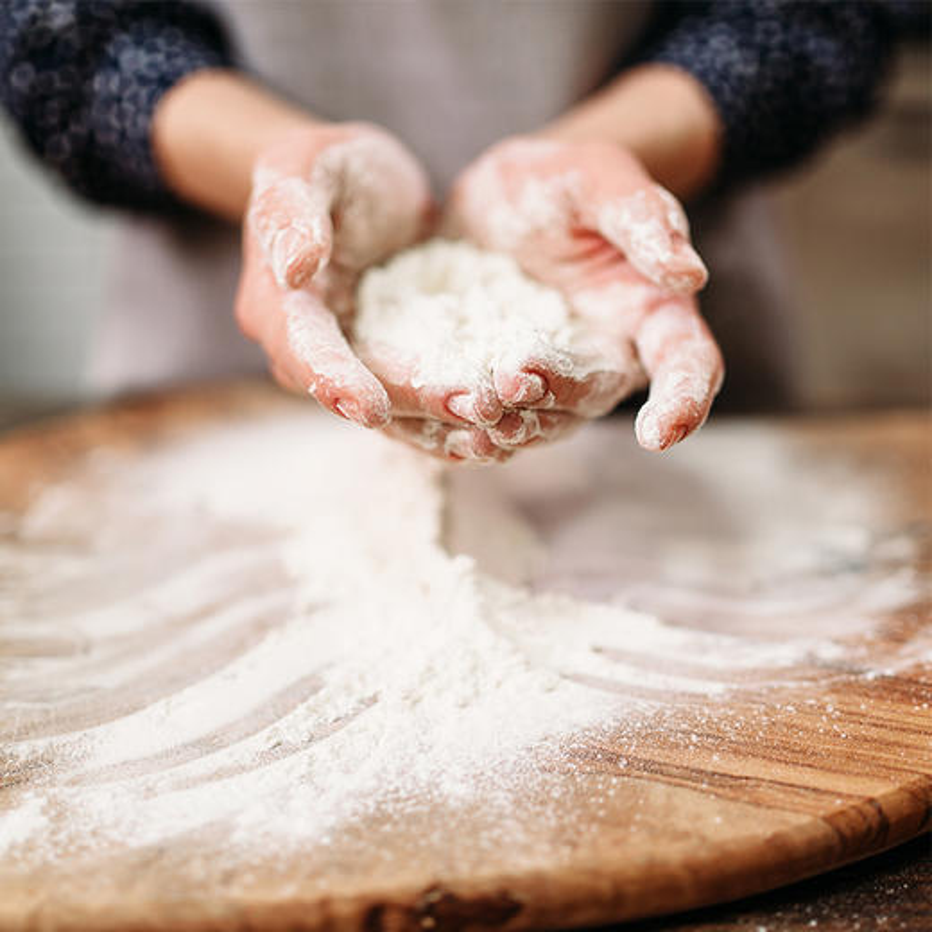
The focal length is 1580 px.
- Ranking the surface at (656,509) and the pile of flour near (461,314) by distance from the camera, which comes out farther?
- The surface at (656,509).
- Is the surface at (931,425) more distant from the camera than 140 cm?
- No.
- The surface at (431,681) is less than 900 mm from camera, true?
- Yes.
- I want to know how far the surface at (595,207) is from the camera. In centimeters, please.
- About 58.8 cm.
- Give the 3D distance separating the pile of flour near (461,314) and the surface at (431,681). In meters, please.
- About 0.145 m.
